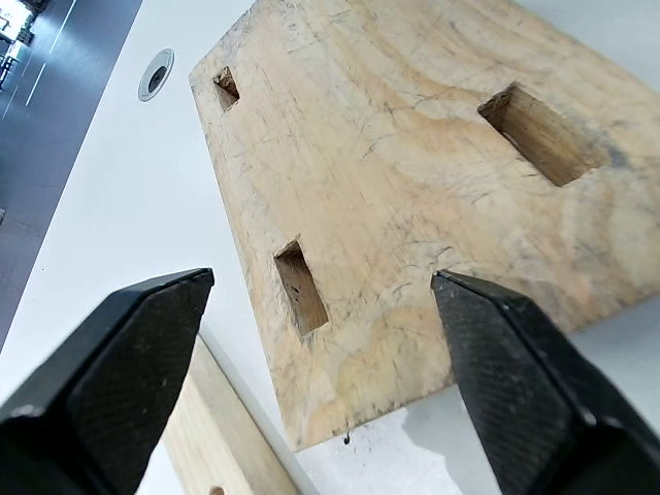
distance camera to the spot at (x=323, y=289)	11 cm
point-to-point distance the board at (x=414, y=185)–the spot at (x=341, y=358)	6 cm
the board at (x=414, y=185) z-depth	11 cm
